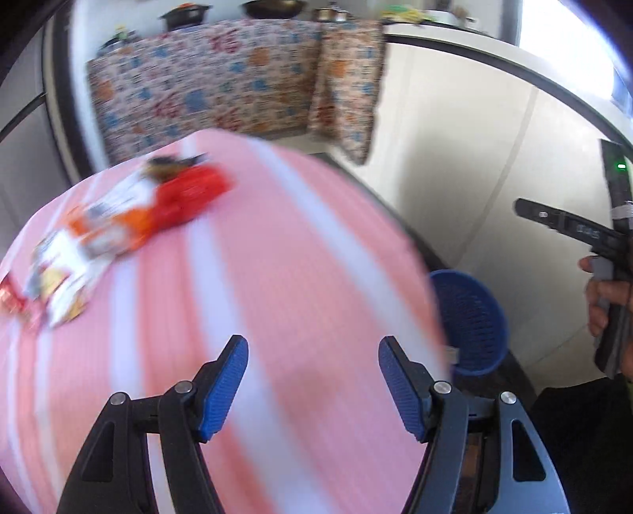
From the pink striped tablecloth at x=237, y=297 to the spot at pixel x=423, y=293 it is 137 millimeters.
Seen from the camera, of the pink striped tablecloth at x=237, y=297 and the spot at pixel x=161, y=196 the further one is the spot at pixel x=161, y=196.
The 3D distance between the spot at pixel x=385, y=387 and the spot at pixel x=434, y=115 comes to 726 millimeters.
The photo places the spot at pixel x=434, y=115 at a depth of 526 millimeters.
